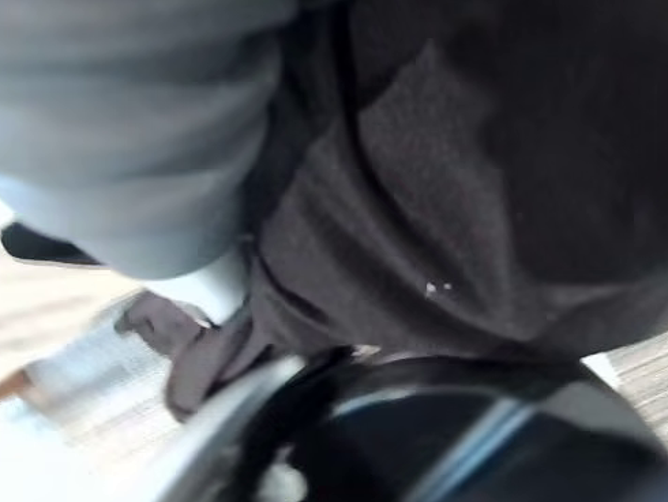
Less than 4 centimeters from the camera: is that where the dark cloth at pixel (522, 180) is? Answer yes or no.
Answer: No
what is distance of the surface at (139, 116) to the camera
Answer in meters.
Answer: 0.063 meters
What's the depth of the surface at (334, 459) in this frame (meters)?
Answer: 0.116 meters
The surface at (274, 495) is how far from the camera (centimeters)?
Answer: 11.1 centimeters
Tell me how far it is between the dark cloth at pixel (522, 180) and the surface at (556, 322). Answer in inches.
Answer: 1.4 inches
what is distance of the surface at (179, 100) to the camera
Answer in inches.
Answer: 2.5 inches
